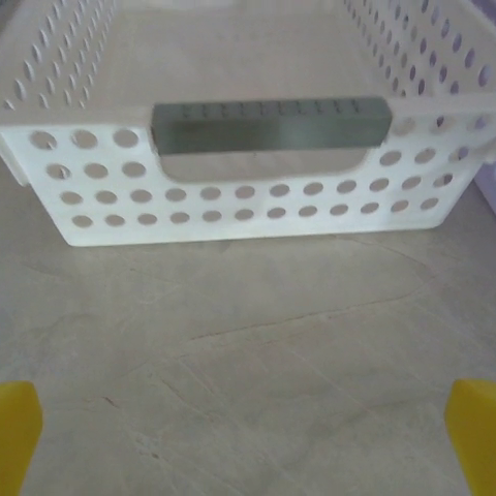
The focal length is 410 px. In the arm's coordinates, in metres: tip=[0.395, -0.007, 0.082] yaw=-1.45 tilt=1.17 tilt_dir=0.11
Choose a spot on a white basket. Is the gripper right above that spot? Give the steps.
White basket: at (66, 90)
Spot straight below the gripper: (236, 469)
Error right in the picture ≈ -0.092 m
Error up in the picture ≈ 0.172 m
Picture right, in the arm's axes = (cos(yaw), sin(yaw)) = (cos(-1.45), sin(-1.45)) = (0.121, -0.993)
Picture up, in the arm's axes = (-sin(yaw), cos(yaw)) = (0.993, 0.121)
Move = error right × picture right + error up × picture up = -0.092 × (0.121, -0.993) + 0.172 × (0.993, 0.121) = (0.160, 0.112) m
Goal = tip + move = (0.395, -0.007) + (0.160, 0.112) = (0.555, 0.105) m
Length of the move = √(0.160² + 0.112²) = 0.195 m
Lined up (within 0.02 m)? 0.195 ≥ 0.02, so no
